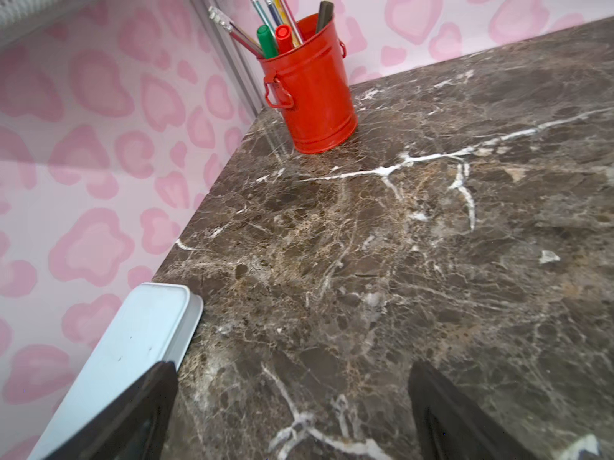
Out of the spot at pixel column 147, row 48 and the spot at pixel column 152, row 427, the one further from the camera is the spot at pixel column 147, row 48.
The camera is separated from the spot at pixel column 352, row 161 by 30.3 centimetres.
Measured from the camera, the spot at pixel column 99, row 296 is 30.2 centimetres away.
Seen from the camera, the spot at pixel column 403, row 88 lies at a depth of 35.5 centimetres.
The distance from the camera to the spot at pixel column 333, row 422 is 15.9 centimetres.
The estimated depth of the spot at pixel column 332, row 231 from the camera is 25.0 centimetres.
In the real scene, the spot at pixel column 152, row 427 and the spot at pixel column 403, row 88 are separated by 40.5 centimetres, point to point.
